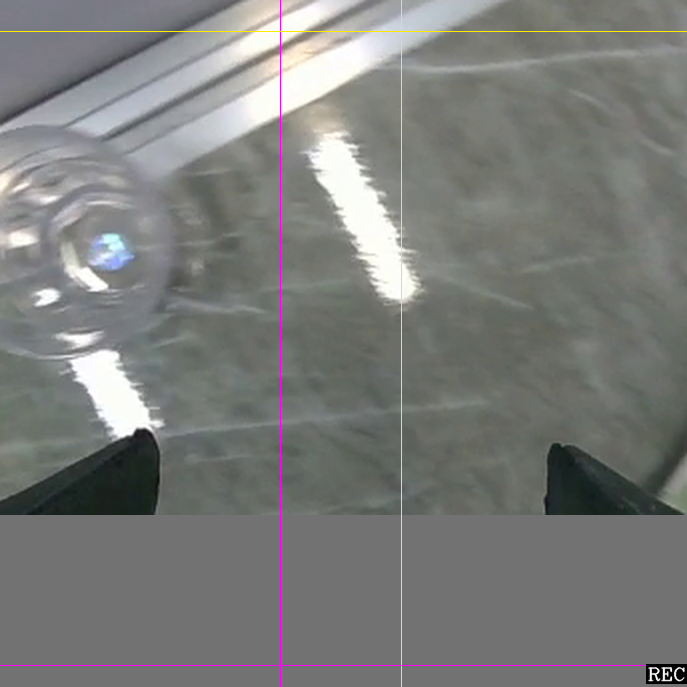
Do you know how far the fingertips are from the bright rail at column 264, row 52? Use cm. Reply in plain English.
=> About 20.4 centimeters straight-line.
